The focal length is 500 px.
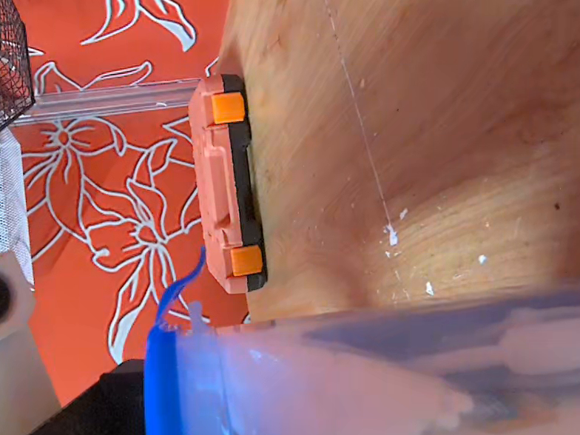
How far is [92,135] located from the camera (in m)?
0.87

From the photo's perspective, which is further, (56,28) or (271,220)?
(56,28)

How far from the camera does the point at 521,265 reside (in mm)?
212

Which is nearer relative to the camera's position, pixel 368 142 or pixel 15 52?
pixel 368 142

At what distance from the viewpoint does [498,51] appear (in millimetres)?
210

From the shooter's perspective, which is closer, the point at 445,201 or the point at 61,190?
the point at 445,201

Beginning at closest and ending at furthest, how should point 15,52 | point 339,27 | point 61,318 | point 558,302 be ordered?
point 558,302 → point 339,27 → point 15,52 → point 61,318

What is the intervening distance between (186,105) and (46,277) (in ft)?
1.27

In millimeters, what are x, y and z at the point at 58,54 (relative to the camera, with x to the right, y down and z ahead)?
(-362, -236, 743)

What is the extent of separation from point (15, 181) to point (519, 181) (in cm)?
78.6

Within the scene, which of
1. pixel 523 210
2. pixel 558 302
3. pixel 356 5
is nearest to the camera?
pixel 558 302

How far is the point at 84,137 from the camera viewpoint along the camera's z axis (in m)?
0.87

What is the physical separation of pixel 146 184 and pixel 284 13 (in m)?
0.51

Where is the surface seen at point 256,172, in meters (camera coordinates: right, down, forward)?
(-0.048, -0.055, 0.648)

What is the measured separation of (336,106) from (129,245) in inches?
23.31

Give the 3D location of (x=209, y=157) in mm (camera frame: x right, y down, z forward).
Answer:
(-112, -74, 664)

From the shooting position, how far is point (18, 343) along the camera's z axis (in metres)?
0.19

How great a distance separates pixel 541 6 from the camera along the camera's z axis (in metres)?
0.19

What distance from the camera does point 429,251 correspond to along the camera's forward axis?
277mm

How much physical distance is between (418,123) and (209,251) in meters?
0.54

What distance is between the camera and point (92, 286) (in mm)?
827

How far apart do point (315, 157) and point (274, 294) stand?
25.5 centimetres

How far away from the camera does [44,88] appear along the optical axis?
0.82 metres
